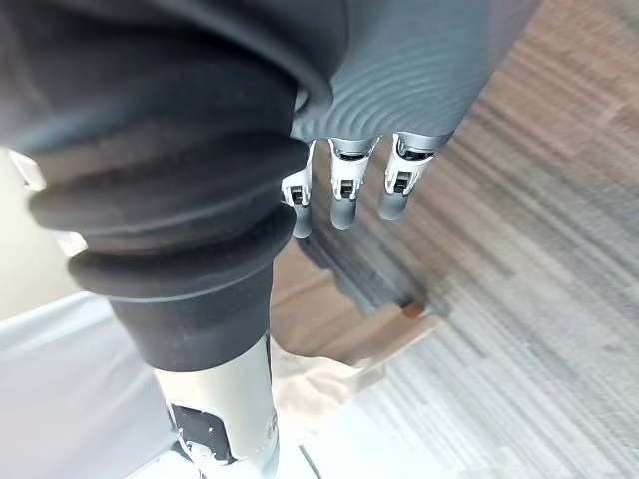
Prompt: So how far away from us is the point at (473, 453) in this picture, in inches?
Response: It's 32.4 inches away.

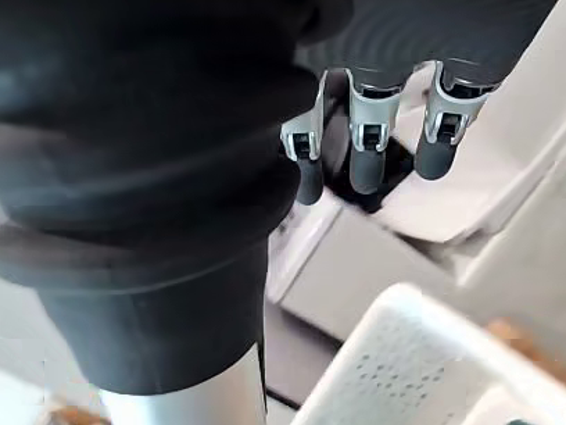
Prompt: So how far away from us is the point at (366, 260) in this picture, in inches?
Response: It's 19.9 inches away.

